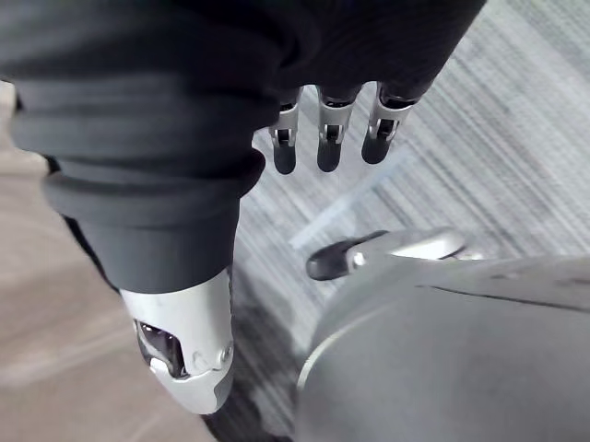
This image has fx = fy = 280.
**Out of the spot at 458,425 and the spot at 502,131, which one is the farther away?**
the spot at 502,131

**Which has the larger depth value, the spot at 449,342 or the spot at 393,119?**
the spot at 393,119

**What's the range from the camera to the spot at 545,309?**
roughly 8 centimeters

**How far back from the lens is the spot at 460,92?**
roughly 56 centimeters

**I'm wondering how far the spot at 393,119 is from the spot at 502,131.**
roughly 57 centimeters

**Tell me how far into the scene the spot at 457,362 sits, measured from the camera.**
roughly 8 centimeters

